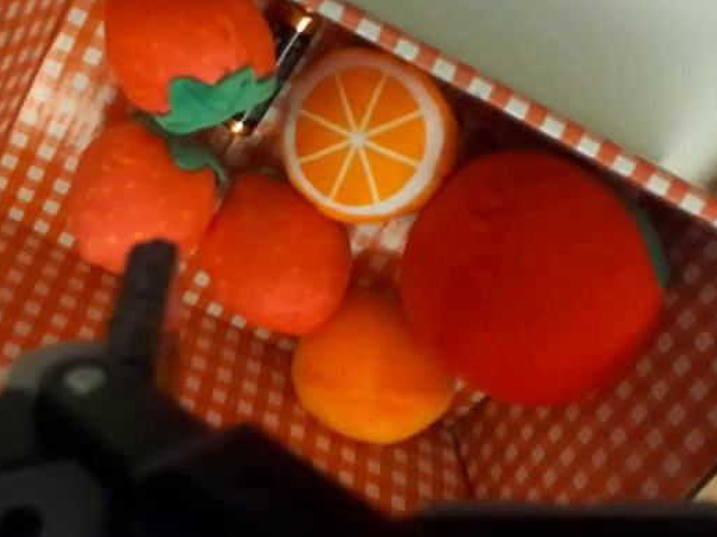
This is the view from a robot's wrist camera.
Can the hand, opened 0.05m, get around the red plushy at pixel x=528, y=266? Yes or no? no
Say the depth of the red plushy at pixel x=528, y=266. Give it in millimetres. roughly 299mm
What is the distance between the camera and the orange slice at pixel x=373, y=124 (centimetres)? roughly 31.8cm
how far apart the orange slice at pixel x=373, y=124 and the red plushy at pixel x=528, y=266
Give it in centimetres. roughly 6.3cm
